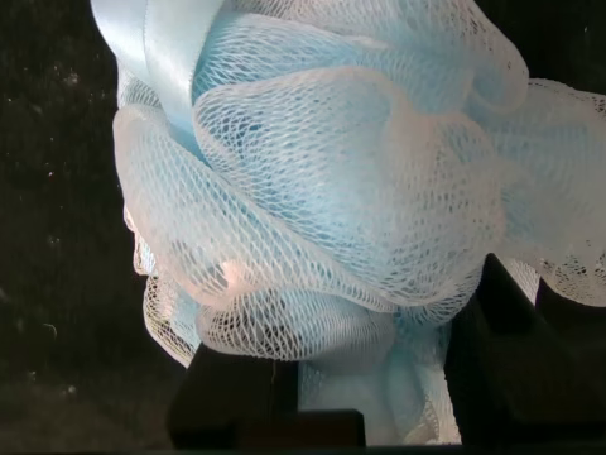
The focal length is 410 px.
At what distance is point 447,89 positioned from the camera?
76 mm

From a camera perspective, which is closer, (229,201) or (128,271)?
(229,201)

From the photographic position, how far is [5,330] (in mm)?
188

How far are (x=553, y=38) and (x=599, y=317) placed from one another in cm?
12.4

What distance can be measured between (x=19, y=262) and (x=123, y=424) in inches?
3.89

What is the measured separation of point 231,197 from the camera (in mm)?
73

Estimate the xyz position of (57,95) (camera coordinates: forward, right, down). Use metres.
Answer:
(0.139, -0.082, -0.044)

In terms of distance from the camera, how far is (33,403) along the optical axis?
209 millimetres

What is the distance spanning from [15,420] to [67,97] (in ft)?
0.57

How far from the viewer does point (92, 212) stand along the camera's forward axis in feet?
0.53

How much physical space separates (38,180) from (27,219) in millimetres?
19

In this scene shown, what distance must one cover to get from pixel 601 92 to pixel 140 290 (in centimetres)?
18.8

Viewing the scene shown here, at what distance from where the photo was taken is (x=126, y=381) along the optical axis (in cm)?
20.0

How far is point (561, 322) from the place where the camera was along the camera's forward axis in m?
0.17

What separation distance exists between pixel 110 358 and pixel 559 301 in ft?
0.67

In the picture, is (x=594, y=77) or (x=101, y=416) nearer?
(x=594, y=77)

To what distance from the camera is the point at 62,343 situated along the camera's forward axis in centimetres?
19.1

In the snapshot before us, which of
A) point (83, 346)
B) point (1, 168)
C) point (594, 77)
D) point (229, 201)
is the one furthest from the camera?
point (83, 346)

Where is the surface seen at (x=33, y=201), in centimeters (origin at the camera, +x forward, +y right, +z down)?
(15.9, -10.2, -1.0)

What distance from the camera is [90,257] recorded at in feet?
0.56

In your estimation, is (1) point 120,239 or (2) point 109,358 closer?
(1) point 120,239

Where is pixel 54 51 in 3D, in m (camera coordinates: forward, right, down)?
(0.132, -0.078, -0.056)

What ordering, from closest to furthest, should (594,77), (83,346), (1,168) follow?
1. (594,77)
2. (1,168)
3. (83,346)
